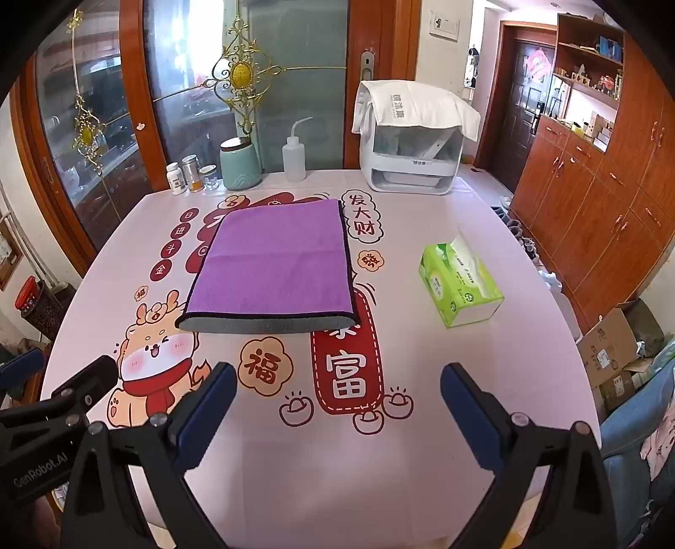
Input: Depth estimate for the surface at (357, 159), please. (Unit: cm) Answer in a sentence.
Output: The distance from the camera to the surface at (357, 159) is 73.5cm.
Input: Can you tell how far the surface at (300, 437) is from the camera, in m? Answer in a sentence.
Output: The surface at (300, 437) is at a depth of 0.280m.
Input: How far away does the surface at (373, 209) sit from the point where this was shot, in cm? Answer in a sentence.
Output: The depth of the surface at (373, 209) is 59.0cm.
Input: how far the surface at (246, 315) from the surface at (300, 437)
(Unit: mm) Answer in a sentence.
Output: Measured point to point, the surface at (246, 315) and the surface at (300, 437) are 187mm apart.
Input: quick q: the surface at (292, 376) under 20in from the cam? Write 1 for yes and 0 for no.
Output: 1
